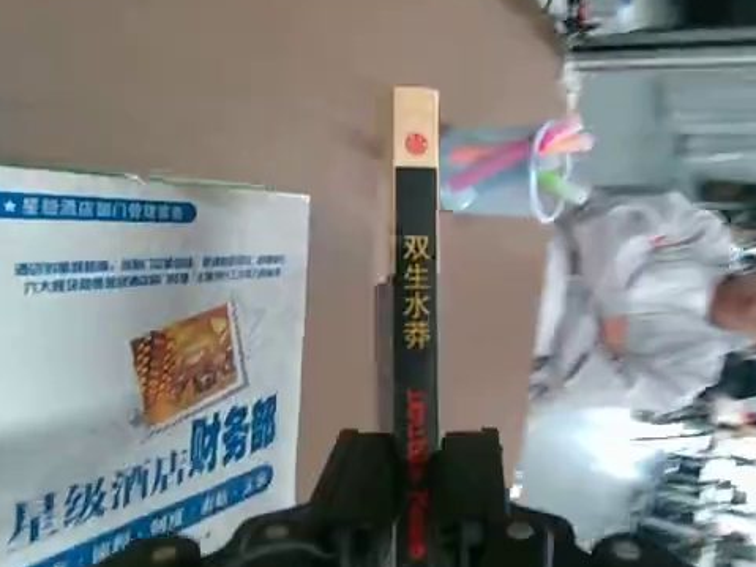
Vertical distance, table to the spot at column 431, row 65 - 0 cm
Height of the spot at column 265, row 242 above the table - 5 cm
